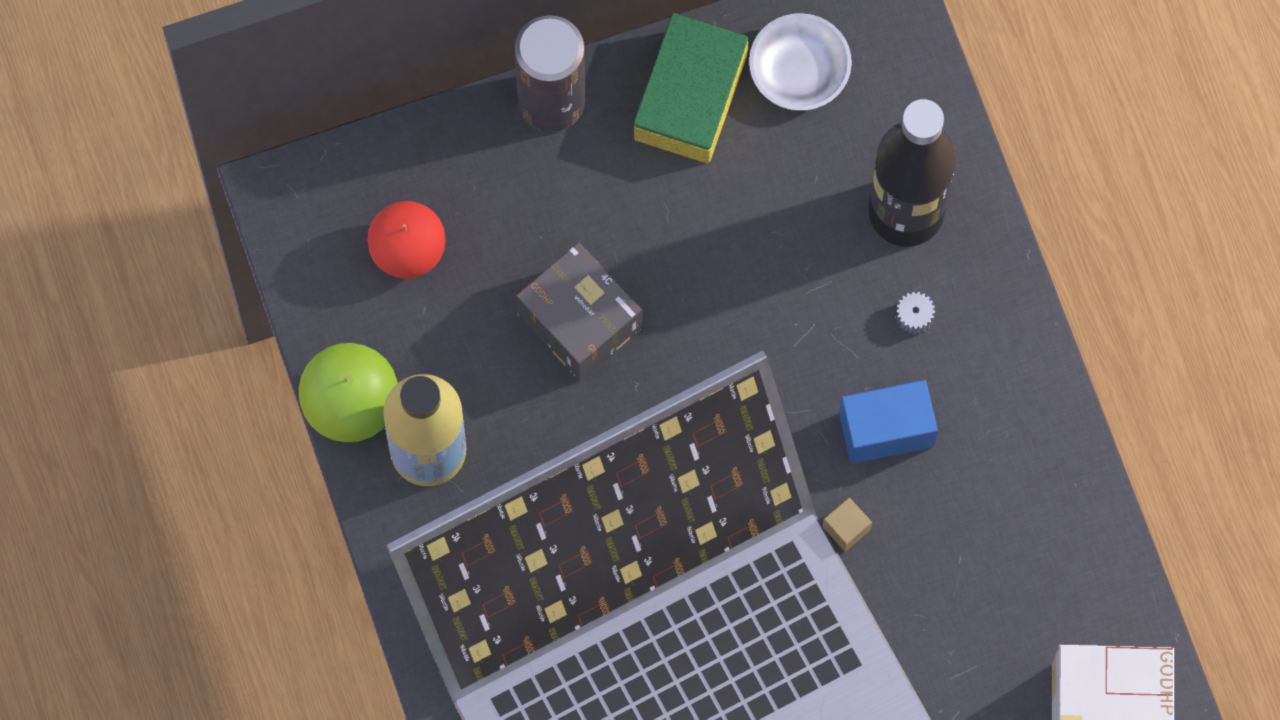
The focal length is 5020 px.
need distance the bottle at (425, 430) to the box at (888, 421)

0.4 meters

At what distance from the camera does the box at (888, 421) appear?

3.9 meters

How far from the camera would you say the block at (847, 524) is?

3.9 meters

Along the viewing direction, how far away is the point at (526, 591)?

3.8 meters

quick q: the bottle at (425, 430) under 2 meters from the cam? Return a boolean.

False

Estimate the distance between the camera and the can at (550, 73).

3.8 meters

